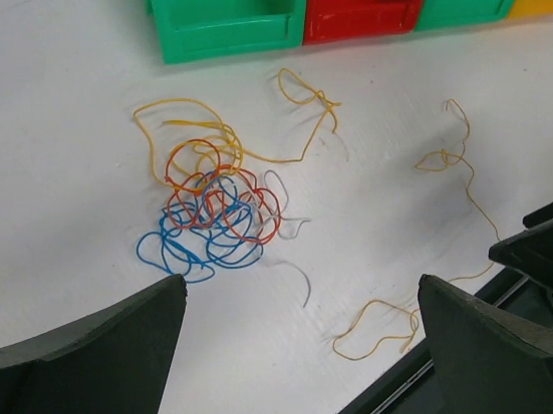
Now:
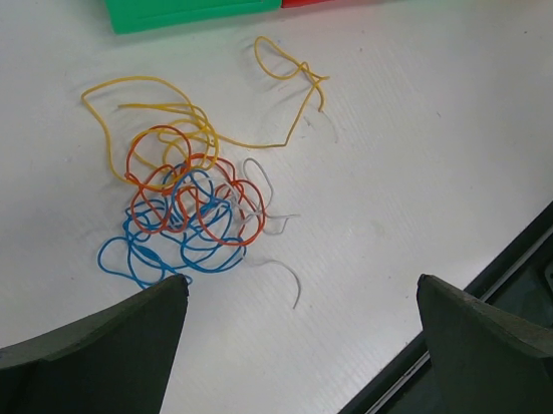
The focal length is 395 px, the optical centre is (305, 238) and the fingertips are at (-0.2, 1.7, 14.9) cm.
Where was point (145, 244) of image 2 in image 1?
[176, 239]
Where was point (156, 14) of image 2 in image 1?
[198, 49]
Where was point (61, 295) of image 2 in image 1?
[103, 279]
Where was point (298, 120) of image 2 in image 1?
[312, 139]
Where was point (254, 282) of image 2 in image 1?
[269, 280]
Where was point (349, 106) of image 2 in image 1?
[360, 130]
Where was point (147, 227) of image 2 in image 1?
[179, 223]
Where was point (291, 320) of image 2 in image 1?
[301, 318]
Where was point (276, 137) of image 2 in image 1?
[293, 154]
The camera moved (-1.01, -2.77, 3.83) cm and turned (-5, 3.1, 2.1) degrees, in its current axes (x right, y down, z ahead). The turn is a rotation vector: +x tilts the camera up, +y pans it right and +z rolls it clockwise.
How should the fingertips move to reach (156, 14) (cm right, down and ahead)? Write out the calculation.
Same point in image 1: (198, 49)
Lens distortion: small
With the camera's turn undone = (198, 49) rotated by (5, -3.1, -2.1) degrees = (161, 6)
Shift in y = 6 - 14 = -8 px, too small to triangulate
Estimated depth: about 25.5 cm
Right of the camera: about -9.8 cm
Down from the camera: about -14.7 cm
Offset = (right, down, depth) - fingertips = (-9.8, -14.7, 25.5) - (-0.2, 1.7, 14.9) = (-9.6, -16.4, 10.6) cm
Is that point where the fingertips would close? no
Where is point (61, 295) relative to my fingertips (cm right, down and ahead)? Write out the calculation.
Same point in image 1: (103, 279)
Lens distortion: small
With the camera's turn undone = (103, 279) rotated by (5, -3.1, -2.1) degrees = (78, 253)
Shift in y = 253 - 295 = -42 px
Pixels from centre = 253 - 238 = 15 px
Depth = (focal length * move down - pixels from centre * move ahead) / shift = (395 * (-2.77) - 15 * 3.83) / (-42) = (-1094.15 - 57.45) / (-42) = -1151.6 / (-42) = 27.4 cm
Right of the camera: about -17.1 cm
Down from the camera: about 4.0 cm
Offset = (right, down, depth) - fingertips = (-17.1, 4.0, 27.4) - (-0.2, 1.7, 14.9) = (-16.9, 2.3, 12.5) cm
Is that point where the fingertips would close? no
